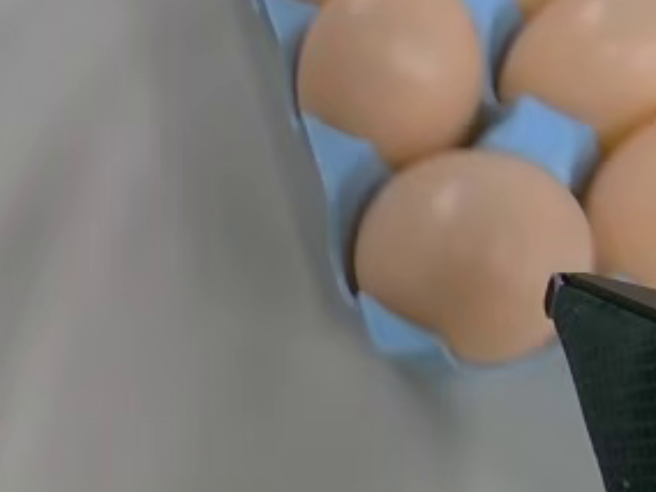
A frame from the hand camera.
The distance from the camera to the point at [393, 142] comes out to 198 millimetres.
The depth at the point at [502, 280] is 164 millimetres.
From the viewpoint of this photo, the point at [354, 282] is 182 millimetres away.
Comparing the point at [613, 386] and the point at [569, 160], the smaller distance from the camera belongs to the point at [613, 386].
